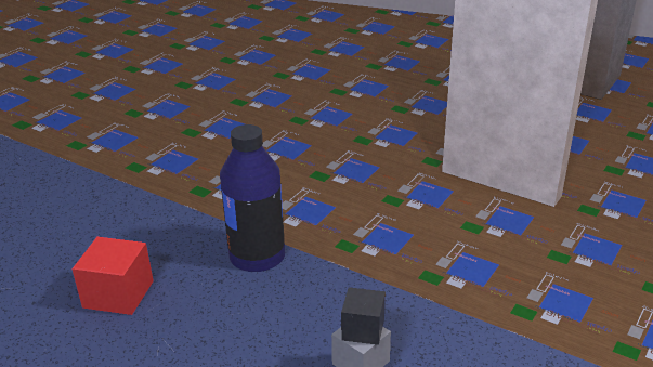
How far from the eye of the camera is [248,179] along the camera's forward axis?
0.77 metres

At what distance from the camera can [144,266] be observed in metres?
0.79

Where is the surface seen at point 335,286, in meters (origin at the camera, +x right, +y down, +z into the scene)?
(0.009, 0.105, 0.807)

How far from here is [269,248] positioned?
0.82m

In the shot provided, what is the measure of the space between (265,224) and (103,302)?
0.564 ft

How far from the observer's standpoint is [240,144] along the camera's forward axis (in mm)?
764

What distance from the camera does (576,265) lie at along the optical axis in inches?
86.45

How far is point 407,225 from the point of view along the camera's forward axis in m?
2.37

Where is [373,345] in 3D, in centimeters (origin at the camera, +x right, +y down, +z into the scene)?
(3.9, 13.6, 66.2)

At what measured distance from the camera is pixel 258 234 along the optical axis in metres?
0.80

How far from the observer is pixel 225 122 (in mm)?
2920

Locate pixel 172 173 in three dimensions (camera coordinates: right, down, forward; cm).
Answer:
(-49.9, -3.1, 263.8)

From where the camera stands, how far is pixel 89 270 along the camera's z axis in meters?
0.76

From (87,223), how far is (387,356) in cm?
40.2

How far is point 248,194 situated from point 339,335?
0.18 meters
